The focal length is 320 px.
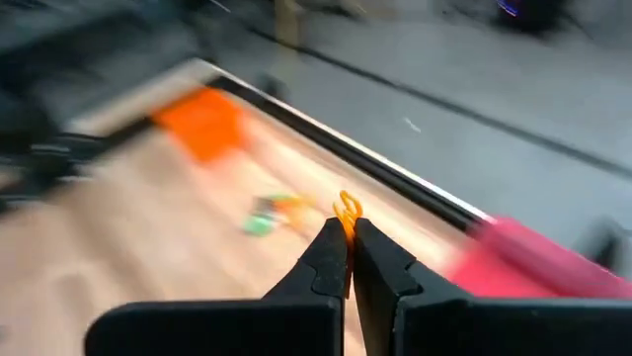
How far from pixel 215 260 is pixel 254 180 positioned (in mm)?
141

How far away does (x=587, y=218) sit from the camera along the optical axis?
1.299m

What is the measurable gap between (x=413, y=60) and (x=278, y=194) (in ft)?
7.060

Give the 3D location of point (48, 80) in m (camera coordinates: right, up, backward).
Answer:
(-2.434, 0.863, -2.815)

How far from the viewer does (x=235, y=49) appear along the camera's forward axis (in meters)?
2.845

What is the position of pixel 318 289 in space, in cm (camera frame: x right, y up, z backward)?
(-0.1, -2.1, -6.1)

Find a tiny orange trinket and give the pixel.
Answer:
[346,206]

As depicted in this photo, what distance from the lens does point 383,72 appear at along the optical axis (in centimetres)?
225.5

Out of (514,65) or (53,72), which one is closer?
(514,65)

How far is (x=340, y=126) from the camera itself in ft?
6.278

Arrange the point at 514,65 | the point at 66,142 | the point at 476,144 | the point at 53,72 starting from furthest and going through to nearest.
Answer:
the point at 53,72
the point at 514,65
the point at 476,144
the point at 66,142

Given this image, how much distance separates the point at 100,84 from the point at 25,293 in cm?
285.5

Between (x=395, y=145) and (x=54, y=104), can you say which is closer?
(x=395, y=145)

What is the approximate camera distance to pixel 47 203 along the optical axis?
0.538m

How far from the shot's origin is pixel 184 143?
522mm

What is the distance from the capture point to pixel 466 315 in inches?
1.45

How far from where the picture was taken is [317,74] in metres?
2.353

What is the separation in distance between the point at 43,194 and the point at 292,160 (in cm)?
44.2
